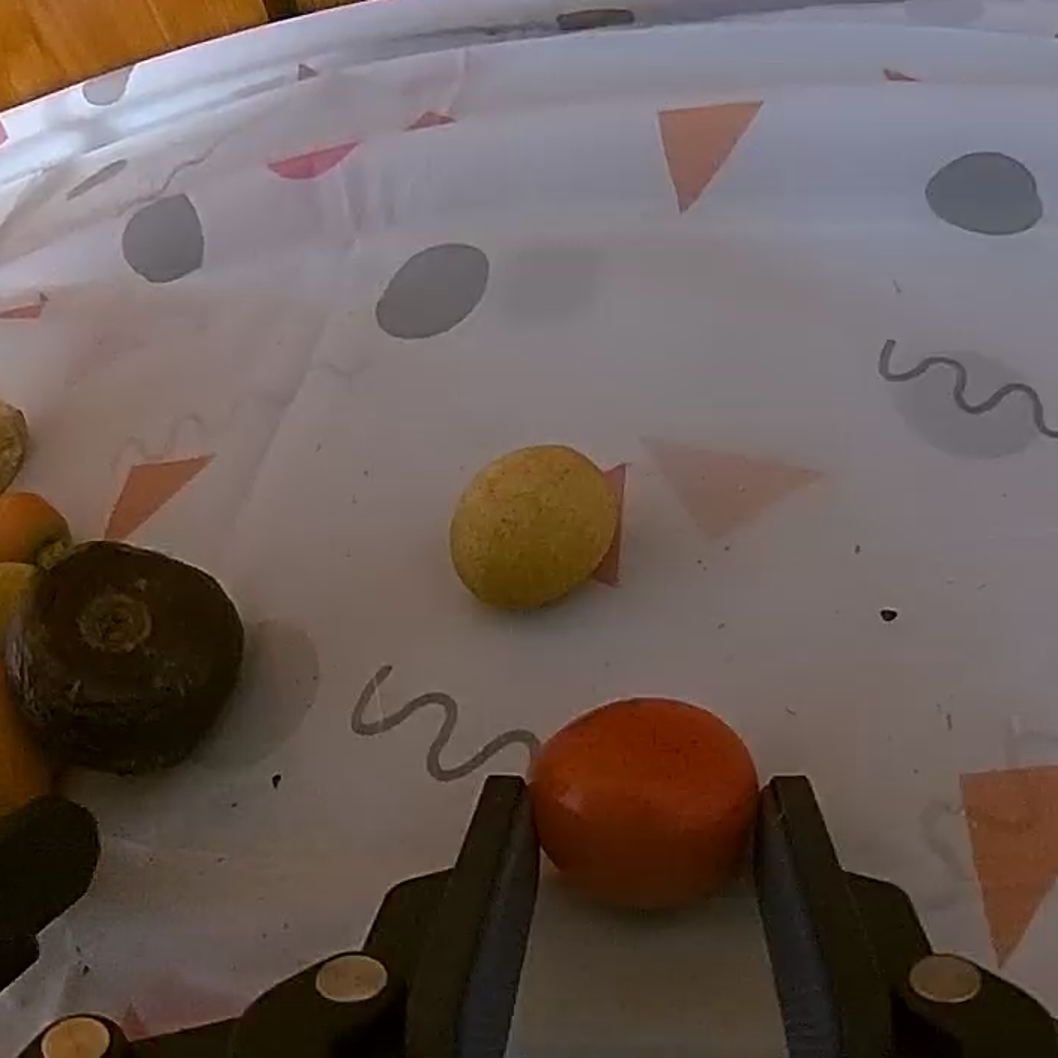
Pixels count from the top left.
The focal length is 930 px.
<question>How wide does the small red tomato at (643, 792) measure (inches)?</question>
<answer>1.1 in</answer>
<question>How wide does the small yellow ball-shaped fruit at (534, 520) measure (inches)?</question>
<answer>1.2 in</answer>
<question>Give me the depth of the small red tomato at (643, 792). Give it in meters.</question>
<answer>0.111 m</answer>
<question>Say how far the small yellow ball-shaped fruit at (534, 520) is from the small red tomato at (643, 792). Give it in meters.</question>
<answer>0.053 m</answer>
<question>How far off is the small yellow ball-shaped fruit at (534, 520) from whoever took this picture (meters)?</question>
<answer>0.147 m</answer>
